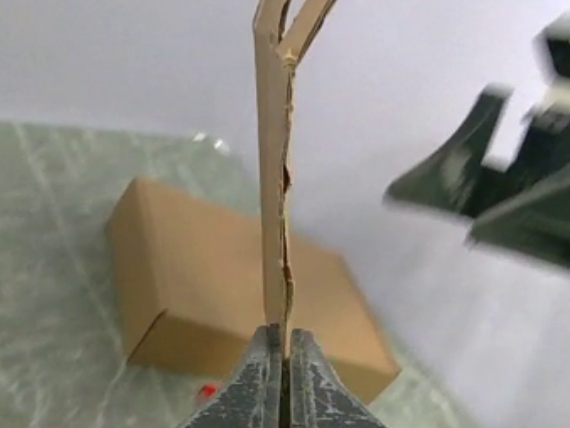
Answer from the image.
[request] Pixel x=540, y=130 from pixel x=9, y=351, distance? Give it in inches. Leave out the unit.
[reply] 16.0
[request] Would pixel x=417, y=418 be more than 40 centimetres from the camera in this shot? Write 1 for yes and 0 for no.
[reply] 1
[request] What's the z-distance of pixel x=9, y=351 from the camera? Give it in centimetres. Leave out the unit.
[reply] 45.9
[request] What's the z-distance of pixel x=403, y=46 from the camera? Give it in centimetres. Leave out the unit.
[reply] 86.9
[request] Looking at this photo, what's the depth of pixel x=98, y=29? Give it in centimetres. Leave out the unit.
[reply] 71.1
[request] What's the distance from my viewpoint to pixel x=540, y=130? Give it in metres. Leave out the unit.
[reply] 0.473
